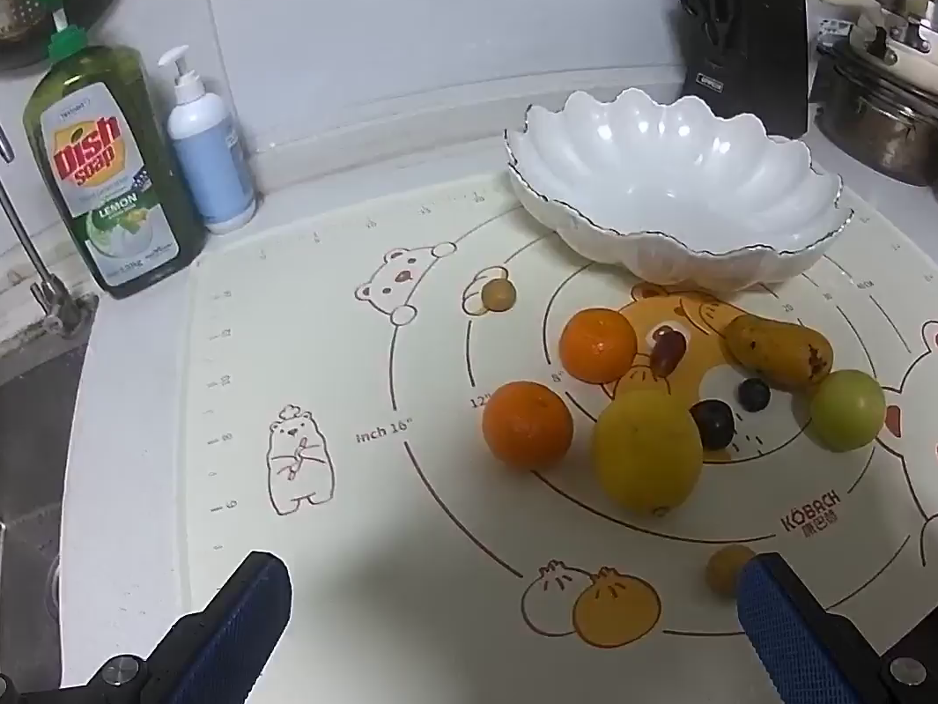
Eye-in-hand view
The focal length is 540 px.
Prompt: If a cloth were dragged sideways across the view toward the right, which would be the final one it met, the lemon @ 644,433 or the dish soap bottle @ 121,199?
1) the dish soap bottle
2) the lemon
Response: 2)

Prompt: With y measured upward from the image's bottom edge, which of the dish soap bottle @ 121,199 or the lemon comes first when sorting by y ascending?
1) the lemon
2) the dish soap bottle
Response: 1)

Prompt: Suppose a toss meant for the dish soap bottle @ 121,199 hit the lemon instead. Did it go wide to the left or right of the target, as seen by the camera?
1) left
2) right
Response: 2)

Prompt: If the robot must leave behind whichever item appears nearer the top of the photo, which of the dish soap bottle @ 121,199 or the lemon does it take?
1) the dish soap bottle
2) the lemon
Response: 2)

